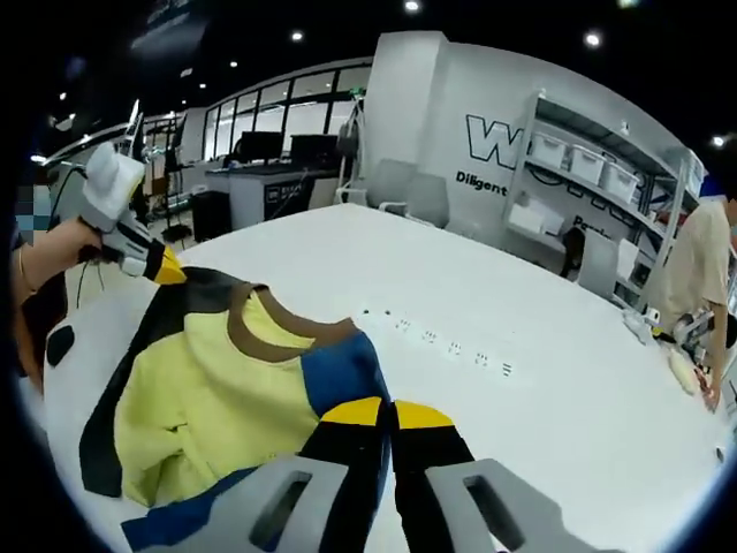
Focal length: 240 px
Operator: For this photo, is the surface at [283, 97] or the surface at [207, 247] closer to the camera?
Robot: The surface at [207, 247].
Operator: In three-dimensional space, how far apart are the surface at [283, 97] and the surface at [473, 139]?
Robot: 3.36 m.
Operator: Give me the difference in range between the surface at [316, 125] and the surface at [382, 274], the first being farther.
Robot: 2.49 m.
Operator: Of the surface at [542, 207] and the surface at [473, 139], is the latter farther from the camera?
Robot: Yes.
Operator: At what distance from the camera does the surface at [316, 204] appear?
Robot: 2.23 m.
